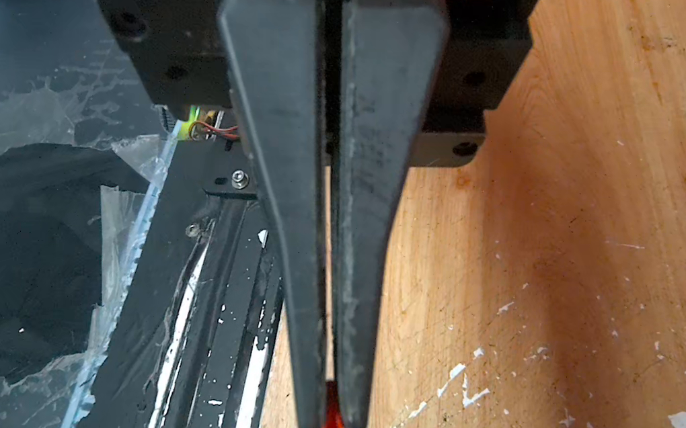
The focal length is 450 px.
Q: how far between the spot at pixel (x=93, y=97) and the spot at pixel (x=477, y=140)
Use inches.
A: 17.1
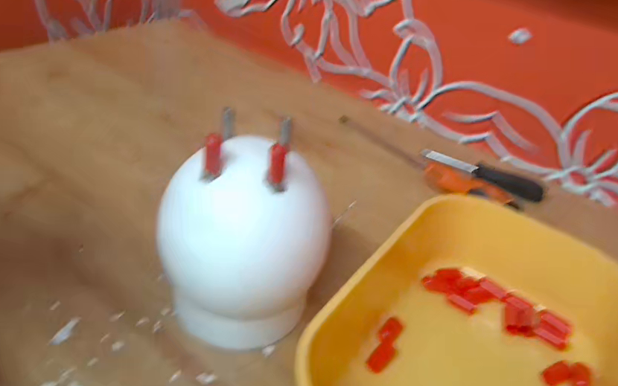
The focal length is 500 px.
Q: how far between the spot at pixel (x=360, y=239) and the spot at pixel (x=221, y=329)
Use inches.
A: 6.4
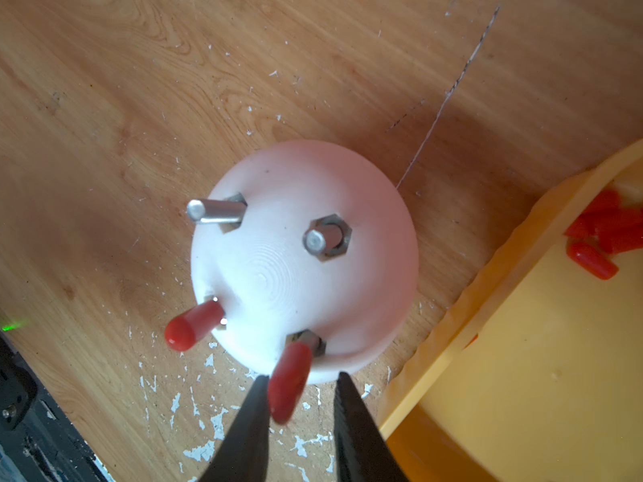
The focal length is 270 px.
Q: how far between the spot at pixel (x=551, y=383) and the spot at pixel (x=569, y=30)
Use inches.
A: 8.1
